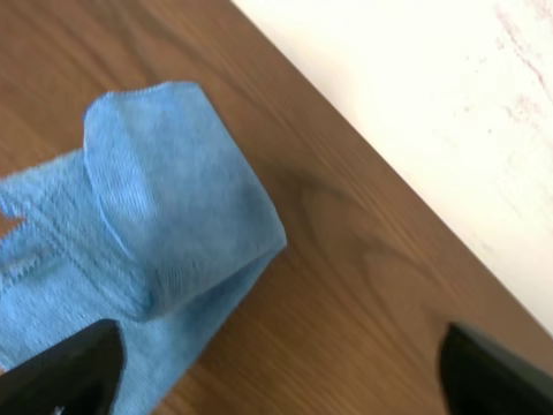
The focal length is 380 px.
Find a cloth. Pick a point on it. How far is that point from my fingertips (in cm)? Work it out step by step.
Where the fingertips would meet: at (274, 340), depth ≈ 9.5 cm
Cloth: at (145, 241), depth ≈ 20.5 cm
Ahead = object depth − fingertip depth = 20.5 − 9.5 = 11.0 cm
Right of the fingertips ≈ -7.1 cm
Down from the fingertips ≈ -1.5 cm
Distance = √(ahead² + right² + down²) = √(11.0² + (-7.1)² + (-1.5)²) = 13.2 cm
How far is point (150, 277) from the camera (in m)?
0.203
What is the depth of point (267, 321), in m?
0.280
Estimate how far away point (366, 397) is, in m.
0.305
